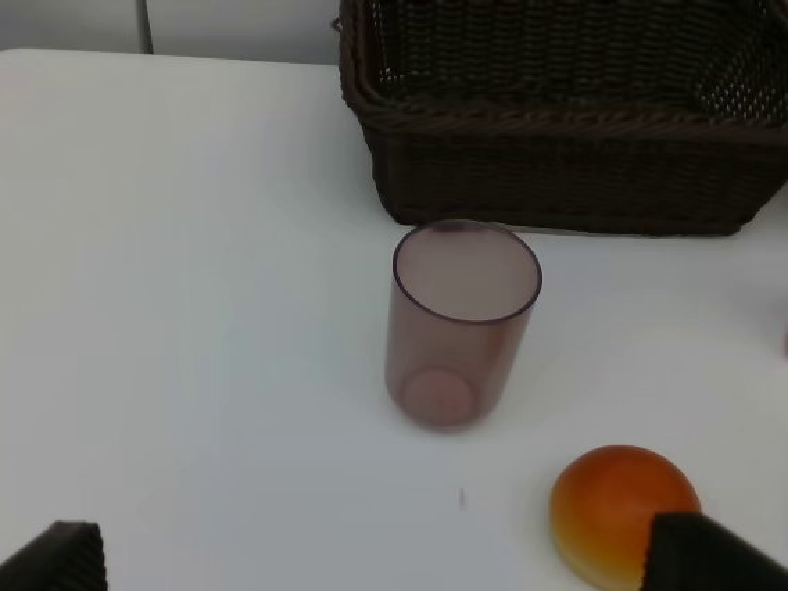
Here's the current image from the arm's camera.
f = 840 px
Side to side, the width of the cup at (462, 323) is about 6.5 cm.
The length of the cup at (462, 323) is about 11.0 cm.
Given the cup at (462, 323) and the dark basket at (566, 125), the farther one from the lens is the dark basket.
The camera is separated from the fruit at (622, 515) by 38.2 cm.
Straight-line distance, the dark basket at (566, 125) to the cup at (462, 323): 15.4 cm.
